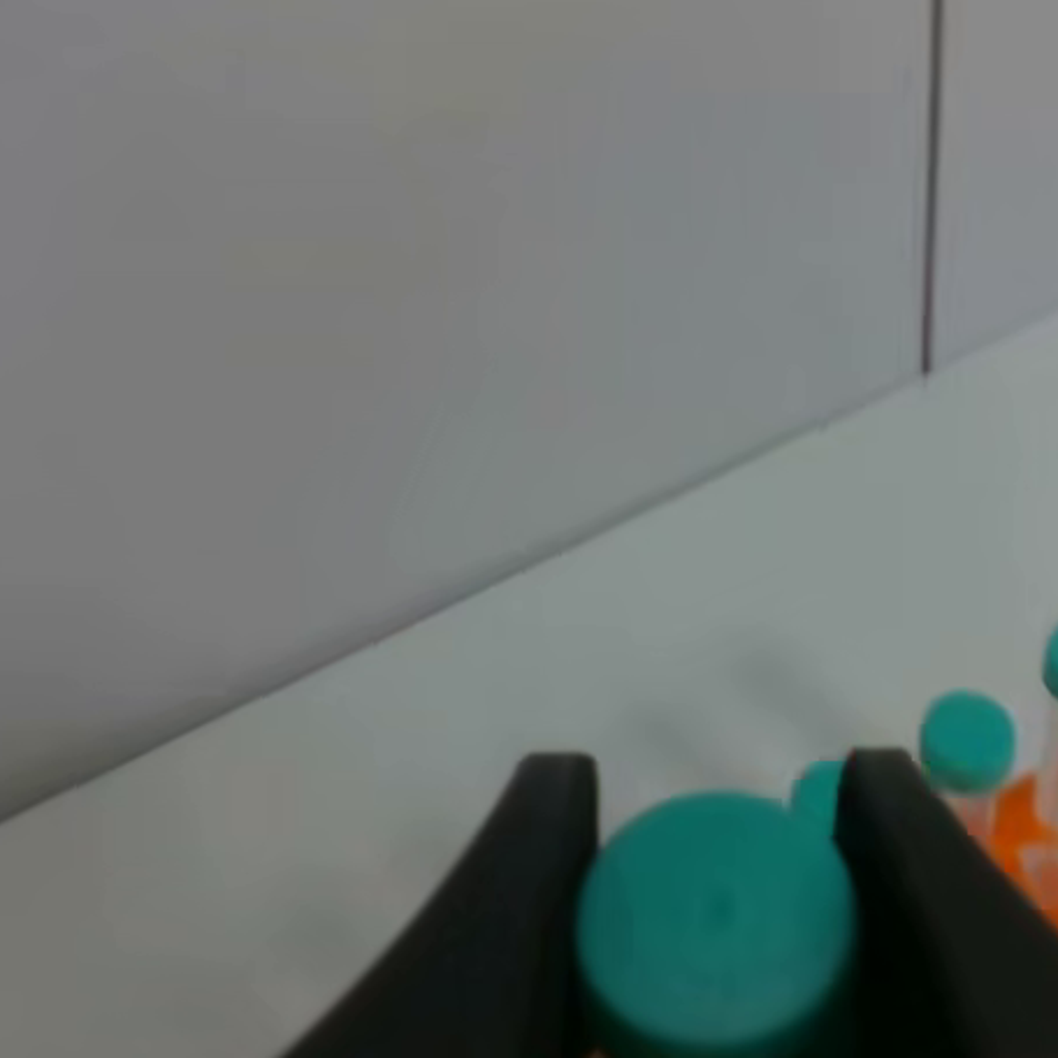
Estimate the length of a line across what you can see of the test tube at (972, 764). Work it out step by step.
True span ≈ 2.1 cm
Opposite edges: (919, 748), (1007, 775)
Span in the image = √((1007 − 919)² + (775 − 748)²) = 92 px
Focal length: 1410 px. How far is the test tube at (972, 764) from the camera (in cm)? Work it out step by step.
Distance = focal length × true span ÷ span in the image = 1410 × 2.1 ÷ 92 = 32.2 cm
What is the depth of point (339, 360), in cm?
46.5
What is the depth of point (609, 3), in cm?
43.6
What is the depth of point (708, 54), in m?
0.470
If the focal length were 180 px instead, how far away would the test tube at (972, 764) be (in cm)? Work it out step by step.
Distance = focal length × true span ÷ span in the image = 180 × 2.1 ÷ 92 = 4.1 cm
